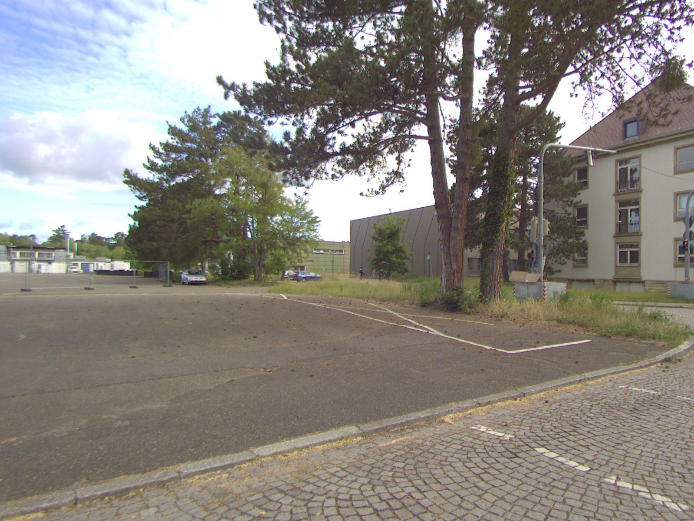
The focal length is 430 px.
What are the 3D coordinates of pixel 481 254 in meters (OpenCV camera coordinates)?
(4.66, -0.20, 14.60)

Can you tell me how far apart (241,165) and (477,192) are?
79.6 feet

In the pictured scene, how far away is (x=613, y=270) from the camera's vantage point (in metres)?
36.1

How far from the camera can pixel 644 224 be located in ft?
112

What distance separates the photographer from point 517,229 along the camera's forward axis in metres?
40.1

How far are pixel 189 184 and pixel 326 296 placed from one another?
3285cm

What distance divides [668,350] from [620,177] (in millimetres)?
36636

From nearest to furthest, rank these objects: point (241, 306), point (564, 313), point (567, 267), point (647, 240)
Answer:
point (564, 313) < point (241, 306) < point (647, 240) < point (567, 267)

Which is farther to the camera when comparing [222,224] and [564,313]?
[222,224]

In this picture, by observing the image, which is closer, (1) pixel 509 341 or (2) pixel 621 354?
(2) pixel 621 354

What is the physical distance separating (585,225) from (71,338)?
134ft

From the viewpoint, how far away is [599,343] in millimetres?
8216

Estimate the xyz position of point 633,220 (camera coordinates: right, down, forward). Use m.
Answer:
(24.06, -3.28, 34.71)

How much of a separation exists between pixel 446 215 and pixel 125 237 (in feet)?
138

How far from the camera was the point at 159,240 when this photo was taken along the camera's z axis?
41.9 m

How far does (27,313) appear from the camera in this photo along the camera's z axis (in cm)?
1035

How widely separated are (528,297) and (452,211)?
3.85 meters

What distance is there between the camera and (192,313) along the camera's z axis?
11039 mm

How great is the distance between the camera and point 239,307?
41.2 feet

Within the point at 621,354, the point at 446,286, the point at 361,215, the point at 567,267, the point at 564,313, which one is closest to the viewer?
the point at 621,354

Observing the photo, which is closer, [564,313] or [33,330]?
[33,330]

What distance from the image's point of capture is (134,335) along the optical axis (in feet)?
26.9

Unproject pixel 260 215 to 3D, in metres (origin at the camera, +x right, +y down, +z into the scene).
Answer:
(-8.95, -4.44, 44.91)
